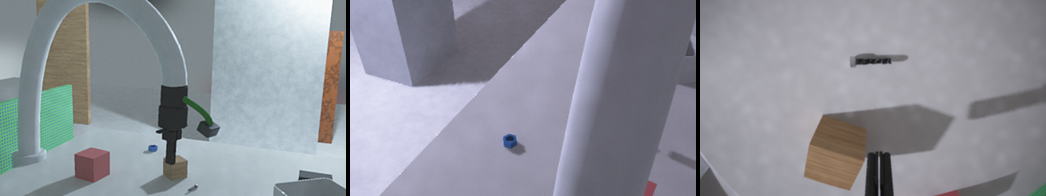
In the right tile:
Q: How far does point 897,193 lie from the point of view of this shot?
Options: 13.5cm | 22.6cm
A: 22.6cm
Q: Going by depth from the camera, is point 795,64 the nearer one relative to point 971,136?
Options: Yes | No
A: Yes
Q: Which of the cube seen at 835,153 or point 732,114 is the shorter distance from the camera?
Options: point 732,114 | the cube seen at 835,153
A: the cube seen at 835,153
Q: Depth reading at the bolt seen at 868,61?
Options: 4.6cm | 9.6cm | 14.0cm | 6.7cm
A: 14.0cm
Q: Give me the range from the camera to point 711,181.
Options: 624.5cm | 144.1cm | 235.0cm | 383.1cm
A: 144.1cm
